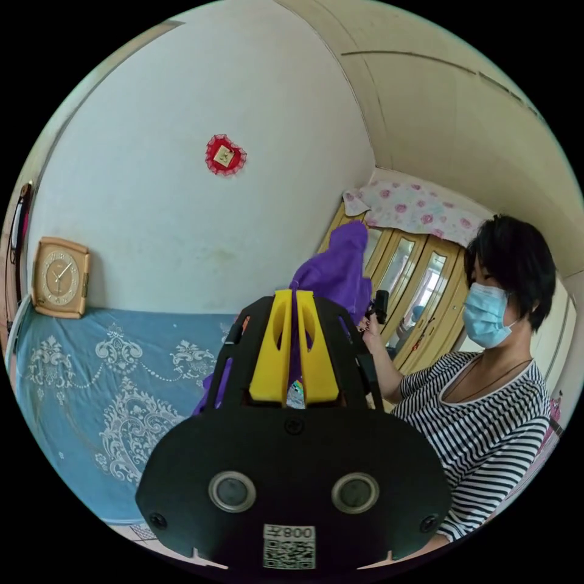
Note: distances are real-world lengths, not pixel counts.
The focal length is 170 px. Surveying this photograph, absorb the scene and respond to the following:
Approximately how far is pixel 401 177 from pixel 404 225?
146.0 centimetres

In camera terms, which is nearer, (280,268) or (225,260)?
(225,260)

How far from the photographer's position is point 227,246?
49.05 inches

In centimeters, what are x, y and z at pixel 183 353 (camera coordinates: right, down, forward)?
(-65.0, 33.3, 85.0)

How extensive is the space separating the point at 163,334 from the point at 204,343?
0.286 m

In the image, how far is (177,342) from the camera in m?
0.897

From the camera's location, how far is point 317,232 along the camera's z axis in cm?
204.9

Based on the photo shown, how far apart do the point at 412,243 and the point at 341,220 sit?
0.928 m

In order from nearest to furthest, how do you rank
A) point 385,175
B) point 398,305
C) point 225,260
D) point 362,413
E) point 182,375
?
1. point 362,413
2. point 182,375
3. point 225,260
4. point 398,305
5. point 385,175

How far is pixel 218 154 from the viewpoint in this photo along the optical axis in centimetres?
81.3

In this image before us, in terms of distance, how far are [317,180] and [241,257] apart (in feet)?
3.864

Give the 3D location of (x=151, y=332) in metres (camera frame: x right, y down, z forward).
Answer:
(-0.874, 0.217, 0.820)

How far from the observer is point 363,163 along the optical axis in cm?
202.8

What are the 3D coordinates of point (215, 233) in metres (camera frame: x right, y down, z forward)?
(-0.569, -0.467, 1.118)

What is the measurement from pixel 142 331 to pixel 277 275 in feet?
4.599

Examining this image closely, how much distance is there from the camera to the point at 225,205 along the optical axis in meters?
1.061

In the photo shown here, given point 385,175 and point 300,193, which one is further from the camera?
point 385,175

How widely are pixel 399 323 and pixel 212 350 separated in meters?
1.796

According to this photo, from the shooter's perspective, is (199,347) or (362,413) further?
(199,347)

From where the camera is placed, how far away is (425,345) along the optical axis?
4.726 feet

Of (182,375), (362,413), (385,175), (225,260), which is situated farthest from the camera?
(385,175)

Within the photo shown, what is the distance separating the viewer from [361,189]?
1.918 meters

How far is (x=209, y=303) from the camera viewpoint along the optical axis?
1370 millimetres
